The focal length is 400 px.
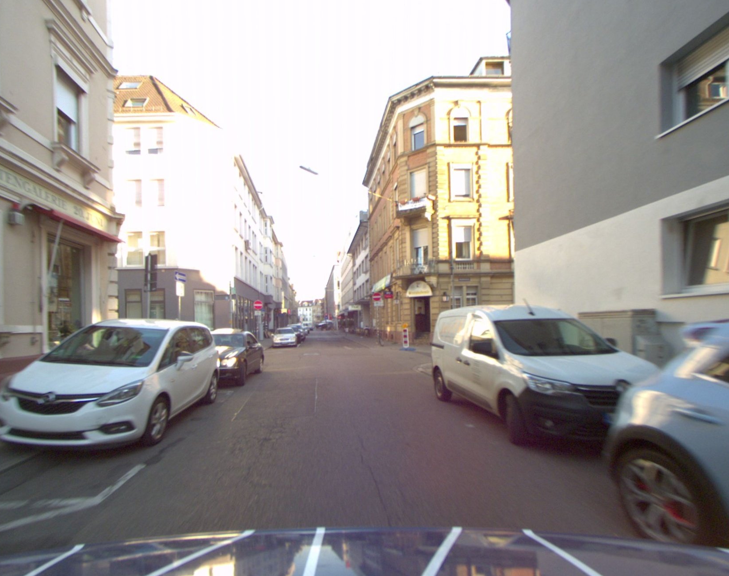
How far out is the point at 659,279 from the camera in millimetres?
7466

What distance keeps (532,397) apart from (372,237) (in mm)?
39060

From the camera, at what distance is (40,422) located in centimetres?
401

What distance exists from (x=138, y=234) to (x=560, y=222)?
23.4m

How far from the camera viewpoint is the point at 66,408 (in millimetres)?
3997

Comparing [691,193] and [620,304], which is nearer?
[691,193]

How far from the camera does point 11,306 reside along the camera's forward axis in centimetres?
712

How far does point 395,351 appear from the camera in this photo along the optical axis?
2287 centimetres

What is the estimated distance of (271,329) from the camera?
186 feet

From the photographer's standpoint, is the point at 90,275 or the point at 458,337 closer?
the point at 458,337

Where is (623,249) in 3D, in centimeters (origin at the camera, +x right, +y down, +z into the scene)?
(480, -66, 829)

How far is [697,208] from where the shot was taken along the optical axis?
686 cm

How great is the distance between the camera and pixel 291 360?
1701 cm

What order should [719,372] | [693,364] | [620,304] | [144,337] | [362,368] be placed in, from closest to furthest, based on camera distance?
[719,372]
[693,364]
[144,337]
[620,304]
[362,368]

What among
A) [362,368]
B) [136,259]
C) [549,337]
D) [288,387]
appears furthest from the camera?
[136,259]

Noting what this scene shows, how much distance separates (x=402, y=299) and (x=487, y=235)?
21.5ft

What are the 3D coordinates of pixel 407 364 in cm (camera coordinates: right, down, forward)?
(157, 298, 1552)

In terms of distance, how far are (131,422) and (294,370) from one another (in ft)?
31.5

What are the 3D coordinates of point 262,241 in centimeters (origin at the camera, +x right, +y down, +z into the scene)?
(-1189, -526, 4563)

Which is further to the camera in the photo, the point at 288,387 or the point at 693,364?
the point at 288,387

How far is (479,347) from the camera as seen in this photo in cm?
624

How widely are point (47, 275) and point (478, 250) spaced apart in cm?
2327

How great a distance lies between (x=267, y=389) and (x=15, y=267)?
19.4ft
